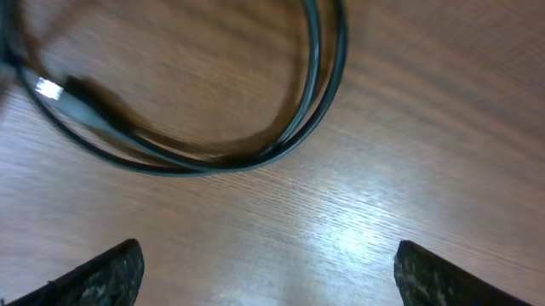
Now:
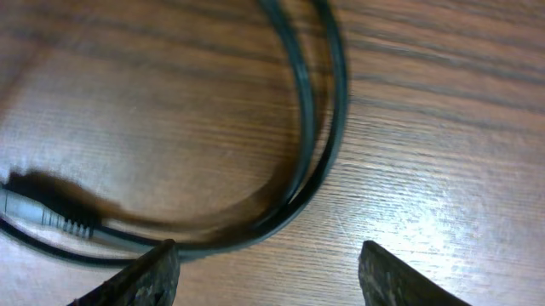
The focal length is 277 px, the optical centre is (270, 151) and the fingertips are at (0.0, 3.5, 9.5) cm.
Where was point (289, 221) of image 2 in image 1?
[277, 159]
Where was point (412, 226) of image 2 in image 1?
[361, 181]
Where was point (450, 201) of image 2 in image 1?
[390, 169]
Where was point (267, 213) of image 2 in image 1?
[262, 150]
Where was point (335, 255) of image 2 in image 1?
[303, 193]
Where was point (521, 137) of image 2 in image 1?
[445, 133]
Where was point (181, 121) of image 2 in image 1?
[217, 67]
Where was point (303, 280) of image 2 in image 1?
[275, 207]
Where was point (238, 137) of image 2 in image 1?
[255, 88]
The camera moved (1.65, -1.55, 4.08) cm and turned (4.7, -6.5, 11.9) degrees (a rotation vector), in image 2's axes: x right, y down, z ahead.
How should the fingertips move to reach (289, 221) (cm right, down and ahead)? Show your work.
Match in image 1: (277, 159)
Lens distortion: small
Without the rotation = (277, 159) rotated by (-4.7, 6.5, -11.9) degrees = (312, 177)
Disparity in y = 177 - 221 = -44 px
Pixels from centre = 177 - 151 = 26 px
Depth = (focal length * move down - pixels from centre * move ahead) / disparity = (277 * (-1.55) - 26 * 4.08) / (-44) = (-429.35 - 106.08) / (-44) = -535.43 / (-44) = 12.2 cm
Right of the camera = (x - centre x) * depth / focal length = (289 - 270) * 12.2 / 277 = 0.8 cm
Down from the camera = (y - centre y) * depth / focal length = (221 - 151) * 12.2 / 277 = 3.1 cm
From the fingertips = (right, down, depth) - fingertips = (0.8, 3.1, 12.2) - (0.0, 3.5, 9.5) = (0.8, -0.4, 2.7) cm
Is that point where the fingertips would close? no
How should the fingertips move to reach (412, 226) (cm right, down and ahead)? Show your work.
Match in image 1: (361, 181)
Lens distortion: small
Without the rotation = (361, 181) rotated by (-4.7, 6.5, -11.9) degrees = (405, 182)
Disparity in y = 182 - 226 = -44 px
Pixels from centre = 182 - 151 = 31 px
Depth = (focal length * move down - pixels from centre * move ahead) / disparity = (277 * (-1.55) - 31 * 4.08) / (-44) = (-429.35 - 126.48) / (-44) = -555.83 / (-44) = 12.6 cm
Right of the camera = (x - centre x) * depth / focal length = (412 - 270) * 12.6 / 277 = 6.5 cm
Down from the camera = (y - centre y) * depth / focal length = (226 - 151) * 12.6 / 277 = 3.4 cm
From the fingertips = (right, down, depth) - fingertips = (6.5, 3.4, 12.6) - (0.0, 3.5, 9.5) = (6.5, -0.1, 3.1) cm
Is that point where the fingertips would close? no
